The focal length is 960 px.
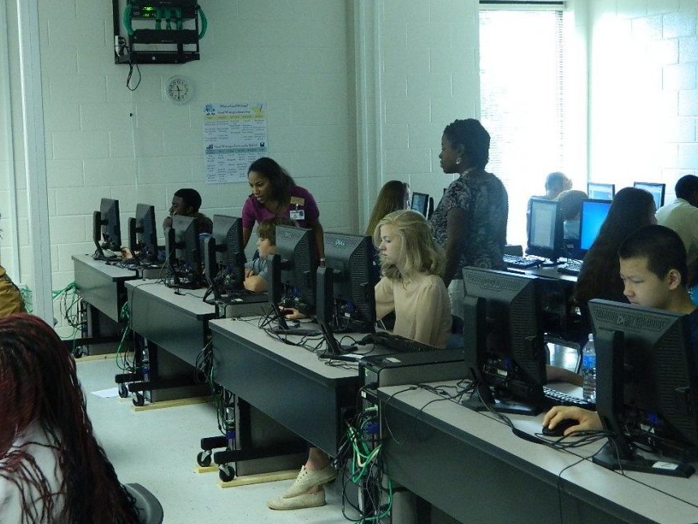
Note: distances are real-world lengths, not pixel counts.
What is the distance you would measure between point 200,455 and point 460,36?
4.78 metres

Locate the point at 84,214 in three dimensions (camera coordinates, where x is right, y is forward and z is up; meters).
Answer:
(-1.97, 7.15, 0.35)

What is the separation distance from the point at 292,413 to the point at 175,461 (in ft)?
4.01

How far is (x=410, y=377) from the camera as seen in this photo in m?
3.03

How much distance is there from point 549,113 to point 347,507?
5.44 metres

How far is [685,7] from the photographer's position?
715cm

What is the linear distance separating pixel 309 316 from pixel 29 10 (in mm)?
2005

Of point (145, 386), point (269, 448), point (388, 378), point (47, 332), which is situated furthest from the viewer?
point (145, 386)

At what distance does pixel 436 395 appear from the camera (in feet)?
9.52

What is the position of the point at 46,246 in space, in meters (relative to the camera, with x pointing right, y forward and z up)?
(-1.45, 4.61, 0.07)

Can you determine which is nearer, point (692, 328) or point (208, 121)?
point (692, 328)

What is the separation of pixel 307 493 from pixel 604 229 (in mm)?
1774

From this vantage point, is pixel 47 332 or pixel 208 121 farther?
pixel 208 121

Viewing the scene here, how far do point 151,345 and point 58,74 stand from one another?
98.8 inches

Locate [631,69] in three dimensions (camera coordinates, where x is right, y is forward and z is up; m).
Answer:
(2.30, 7.83, 1.57)

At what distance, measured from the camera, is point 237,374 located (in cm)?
413

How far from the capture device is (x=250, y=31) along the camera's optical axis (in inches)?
296

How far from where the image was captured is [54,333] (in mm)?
1677

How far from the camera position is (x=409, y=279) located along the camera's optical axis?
3823 millimetres

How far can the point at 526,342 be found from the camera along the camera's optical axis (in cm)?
261

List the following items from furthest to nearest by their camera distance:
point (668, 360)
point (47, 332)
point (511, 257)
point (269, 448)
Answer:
point (511, 257), point (269, 448), point (668, 360), point (47, 332)

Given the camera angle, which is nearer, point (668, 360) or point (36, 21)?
point (668, 360)

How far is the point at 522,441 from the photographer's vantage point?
240 cm
